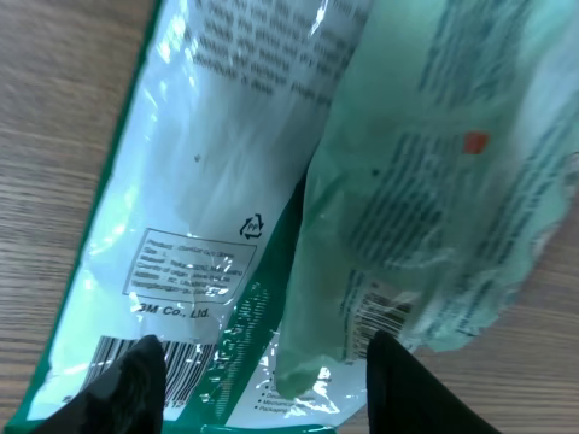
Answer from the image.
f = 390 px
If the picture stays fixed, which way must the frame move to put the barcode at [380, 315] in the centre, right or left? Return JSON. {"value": "right"}
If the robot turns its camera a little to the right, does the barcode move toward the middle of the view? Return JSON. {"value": "yes"}
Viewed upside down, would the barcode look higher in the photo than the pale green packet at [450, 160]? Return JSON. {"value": "yes"}
